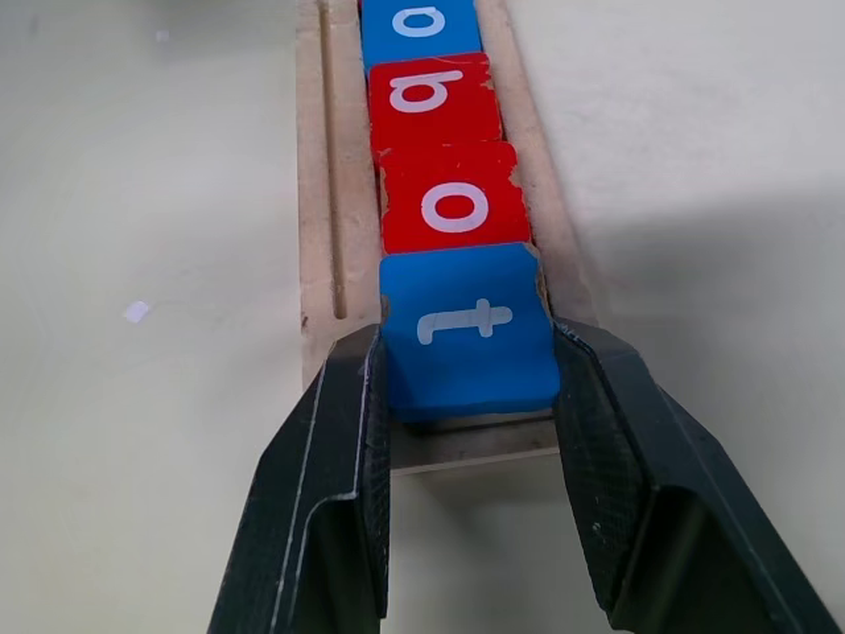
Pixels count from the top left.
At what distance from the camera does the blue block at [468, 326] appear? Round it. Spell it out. Nine centimetres
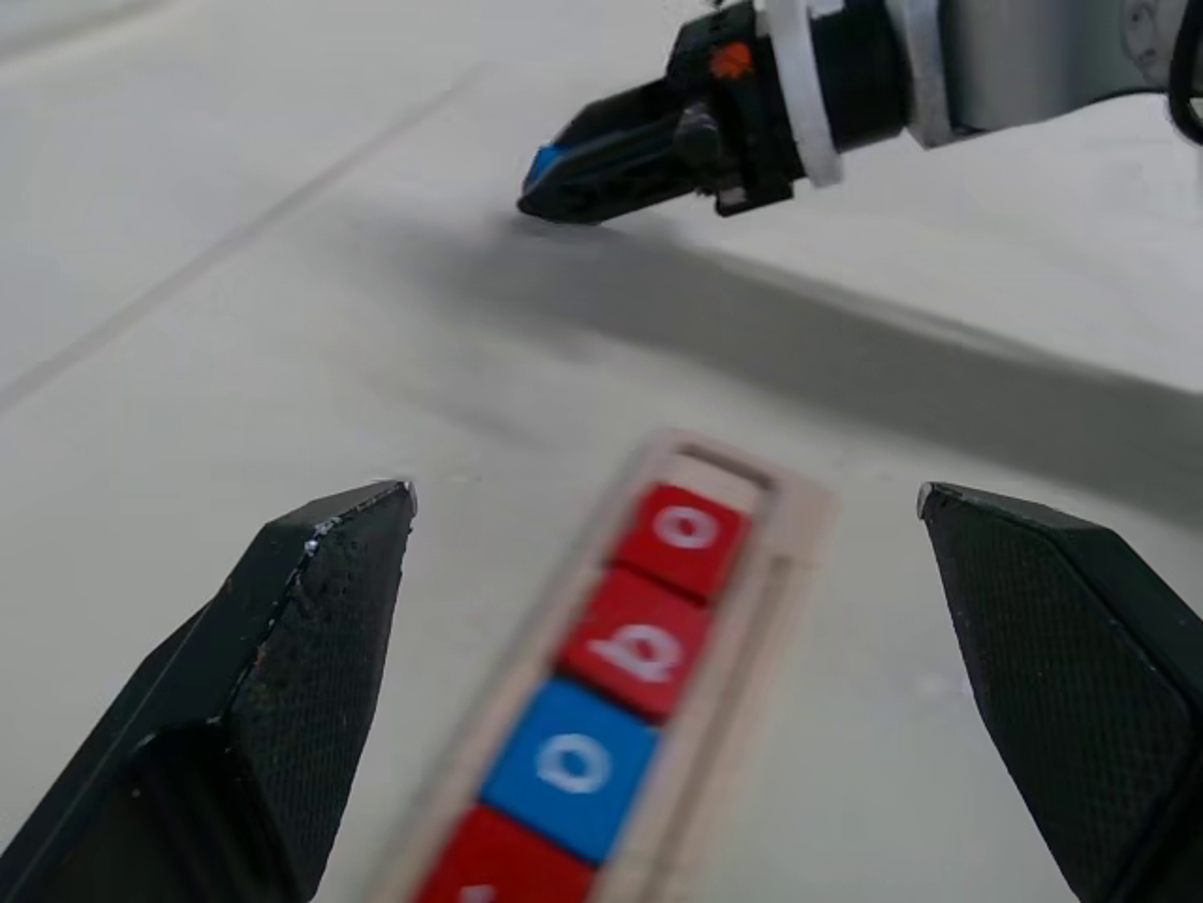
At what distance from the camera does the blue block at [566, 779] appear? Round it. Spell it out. Sixteen centimetres
